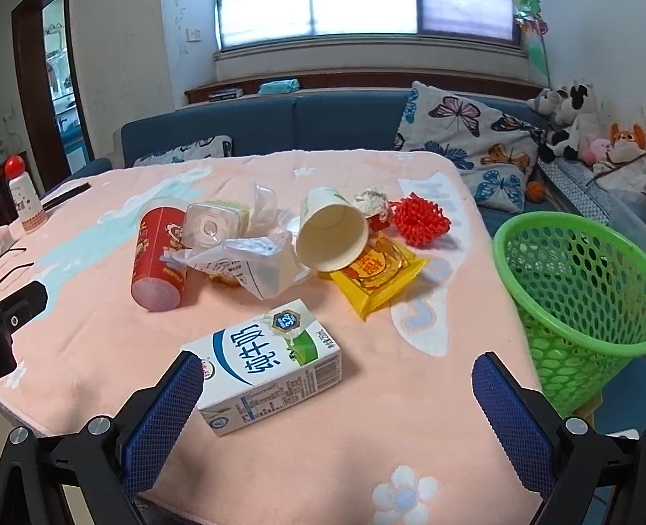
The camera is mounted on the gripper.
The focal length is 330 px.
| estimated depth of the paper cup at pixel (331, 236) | 33 centimeters |
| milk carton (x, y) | (270, 366) |
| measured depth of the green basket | 42 centimeters |
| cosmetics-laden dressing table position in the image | not found |
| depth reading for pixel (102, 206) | 62 centimeters |
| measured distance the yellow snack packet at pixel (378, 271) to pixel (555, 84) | 166 centimeters |
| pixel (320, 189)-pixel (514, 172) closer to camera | pixel (320, 189) |
